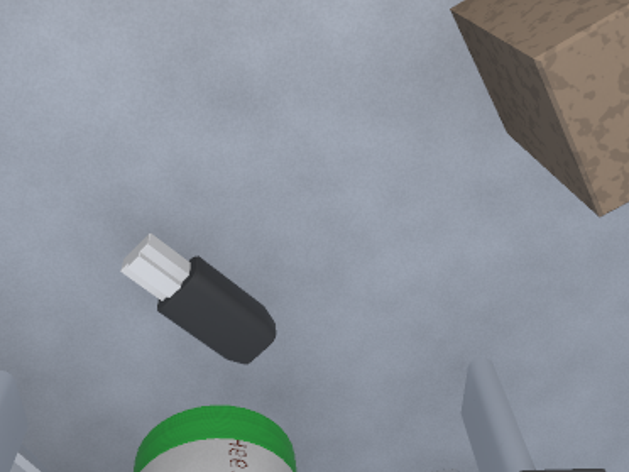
In camera coordinates, the plug at x=202, y=300 has a depth of 18.9 centimeters.
The plug at x=202, y=300 and point x=48, y=90 are 6.9 centimeters apart.
Out of point x=29, y=141 and point x=227, y=364, closest to the camera is point x=29, y=141.
Looking through the camera, point x=288, y=312 is about 21.1 centimeters away.
For point x=374, y=335 versus point x=48, y=90, closer to the camera is point x=48, y=90.
As for point x=44, y=230 and point x=224, y=391, the farther away is point x=224, y=391.
Point x=288, y=312 and point x=224, y=391 are 3.7 centimeters apart.
A string stretched from point x=44, y=230 to point x=227, y=364 would measure 7.0 centimeters.
